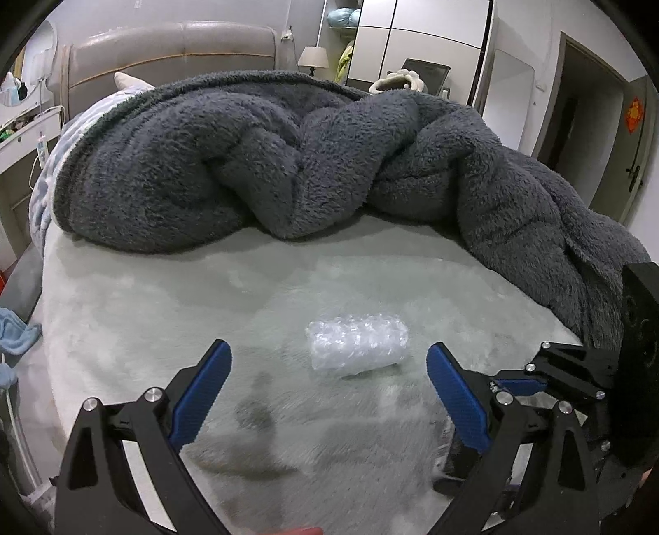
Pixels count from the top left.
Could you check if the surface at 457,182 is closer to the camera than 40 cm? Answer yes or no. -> yes
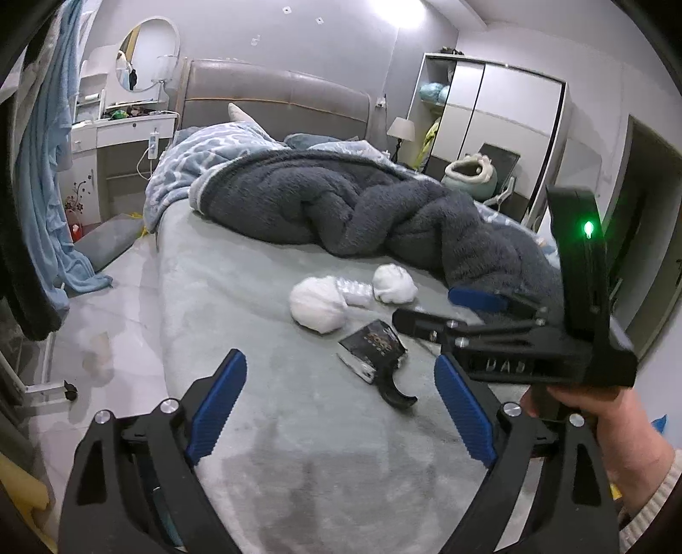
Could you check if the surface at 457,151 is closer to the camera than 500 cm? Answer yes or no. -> yes
